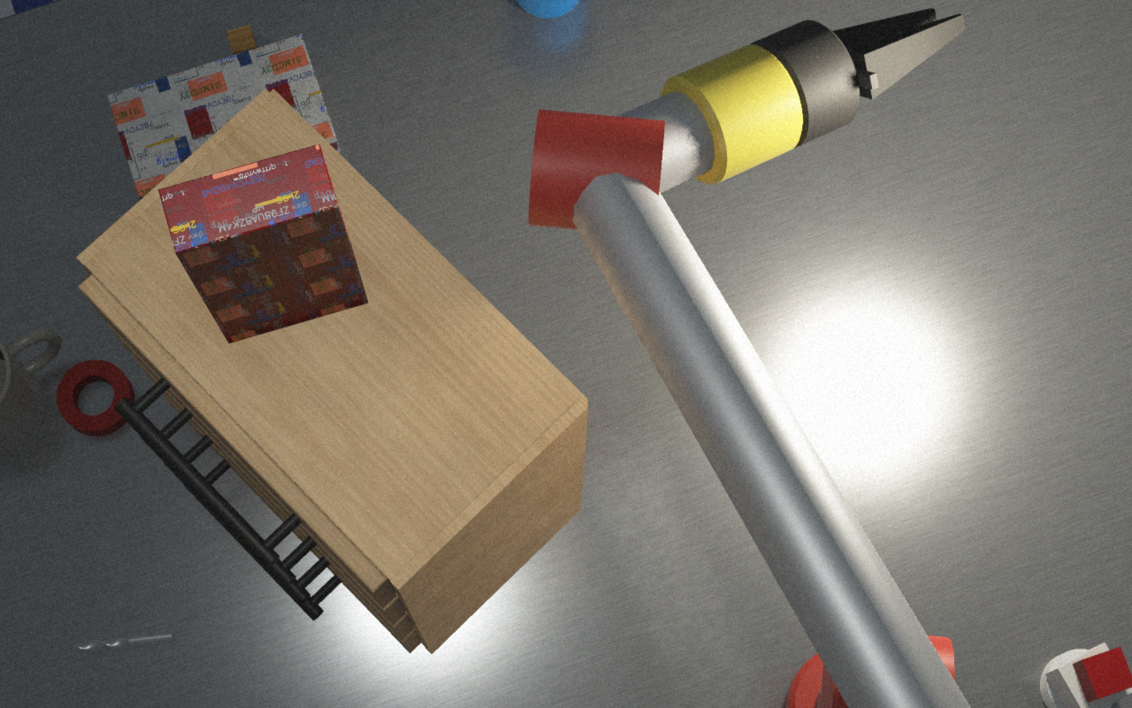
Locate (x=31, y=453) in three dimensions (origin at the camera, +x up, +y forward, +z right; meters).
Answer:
(-0.078, 1.644, -0.417)

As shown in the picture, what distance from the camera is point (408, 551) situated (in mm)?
1271

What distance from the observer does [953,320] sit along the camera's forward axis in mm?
1675

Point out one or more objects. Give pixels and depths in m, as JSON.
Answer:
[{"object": "cube", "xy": [241, 39], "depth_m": 1.710}]

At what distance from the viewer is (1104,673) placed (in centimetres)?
151.2

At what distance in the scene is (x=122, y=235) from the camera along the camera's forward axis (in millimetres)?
1319

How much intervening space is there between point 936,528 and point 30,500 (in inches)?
27.67

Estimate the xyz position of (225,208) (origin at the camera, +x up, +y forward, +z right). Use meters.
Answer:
(0.078, 1.124, -0.181)

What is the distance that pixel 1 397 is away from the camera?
1.555m

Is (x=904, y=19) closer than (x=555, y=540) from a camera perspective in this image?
Yes

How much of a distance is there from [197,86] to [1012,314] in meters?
0.673

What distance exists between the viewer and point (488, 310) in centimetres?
130.9

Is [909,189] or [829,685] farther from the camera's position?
[909,189]

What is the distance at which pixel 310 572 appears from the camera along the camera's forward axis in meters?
1.484

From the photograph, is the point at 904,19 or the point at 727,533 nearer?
the point at 904,19

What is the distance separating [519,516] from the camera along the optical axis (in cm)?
141.7

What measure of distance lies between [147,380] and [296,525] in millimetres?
386

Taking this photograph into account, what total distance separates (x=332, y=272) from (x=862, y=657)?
0.381 m
